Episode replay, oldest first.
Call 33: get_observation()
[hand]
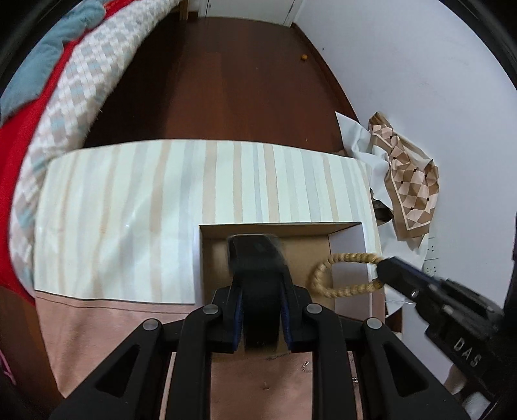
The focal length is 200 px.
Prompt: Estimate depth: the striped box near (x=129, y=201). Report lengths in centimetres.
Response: 20.5 cm

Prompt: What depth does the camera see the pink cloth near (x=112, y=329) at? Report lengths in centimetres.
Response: 16.3 cm

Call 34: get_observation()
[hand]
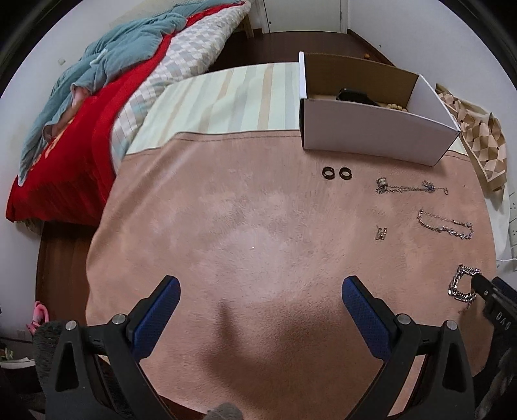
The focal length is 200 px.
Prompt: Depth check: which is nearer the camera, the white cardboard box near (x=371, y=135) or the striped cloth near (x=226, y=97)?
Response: the white cardboard box

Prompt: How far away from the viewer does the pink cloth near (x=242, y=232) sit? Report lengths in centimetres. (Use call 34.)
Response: 18.4 cm

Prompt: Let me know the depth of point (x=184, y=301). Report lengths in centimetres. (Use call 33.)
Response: 20.0 cm

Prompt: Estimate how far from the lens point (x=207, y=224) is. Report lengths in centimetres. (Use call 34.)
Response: 19.2 cm

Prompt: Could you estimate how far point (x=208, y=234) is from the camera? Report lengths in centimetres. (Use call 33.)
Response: 20.5 cm

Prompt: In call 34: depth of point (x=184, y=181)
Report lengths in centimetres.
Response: 21.5 cm

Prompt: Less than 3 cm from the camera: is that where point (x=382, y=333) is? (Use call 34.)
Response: no

